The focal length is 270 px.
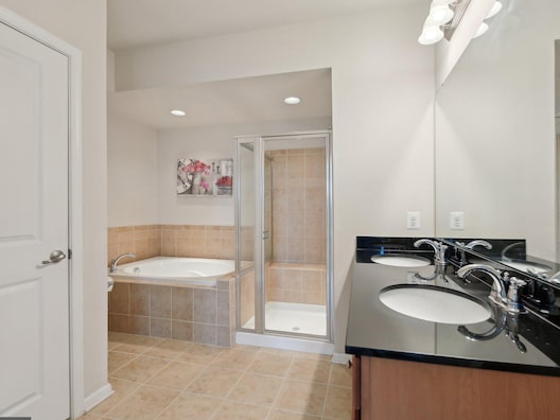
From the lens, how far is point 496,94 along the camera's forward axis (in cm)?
117

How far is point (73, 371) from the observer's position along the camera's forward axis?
1.54 metres

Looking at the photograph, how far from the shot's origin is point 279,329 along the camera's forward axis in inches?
98.0

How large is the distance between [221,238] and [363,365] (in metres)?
3.10

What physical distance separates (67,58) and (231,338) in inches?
86.4

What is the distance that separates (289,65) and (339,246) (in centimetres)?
146

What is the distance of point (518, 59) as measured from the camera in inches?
39.7

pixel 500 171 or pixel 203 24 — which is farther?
pixel 203 24

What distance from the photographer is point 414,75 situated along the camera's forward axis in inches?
75.1

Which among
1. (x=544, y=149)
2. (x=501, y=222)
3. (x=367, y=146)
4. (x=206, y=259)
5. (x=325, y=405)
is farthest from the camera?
(x=206, y=259)

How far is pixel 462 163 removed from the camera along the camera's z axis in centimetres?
152

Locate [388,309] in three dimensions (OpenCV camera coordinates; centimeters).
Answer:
(36, 33, 86)

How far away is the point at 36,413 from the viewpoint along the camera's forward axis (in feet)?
4.55

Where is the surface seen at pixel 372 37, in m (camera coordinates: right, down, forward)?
(0.69, -1.26, 1.97)

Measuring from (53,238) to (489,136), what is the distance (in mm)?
2232

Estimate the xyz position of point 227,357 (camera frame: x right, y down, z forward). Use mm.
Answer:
(-409, 1182, 2177)

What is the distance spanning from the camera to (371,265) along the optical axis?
150 centimetres

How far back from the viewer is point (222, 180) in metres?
3.58

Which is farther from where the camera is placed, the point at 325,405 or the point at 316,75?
the point at 316,75

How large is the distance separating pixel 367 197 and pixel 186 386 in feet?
5.90

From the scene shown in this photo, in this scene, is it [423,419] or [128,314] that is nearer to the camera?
[423,419]

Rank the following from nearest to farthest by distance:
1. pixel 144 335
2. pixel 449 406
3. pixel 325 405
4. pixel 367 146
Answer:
pixel 449 406 → pixel 325 405 → pixel 367 146 → pixel 144 335

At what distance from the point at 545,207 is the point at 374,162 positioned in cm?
119
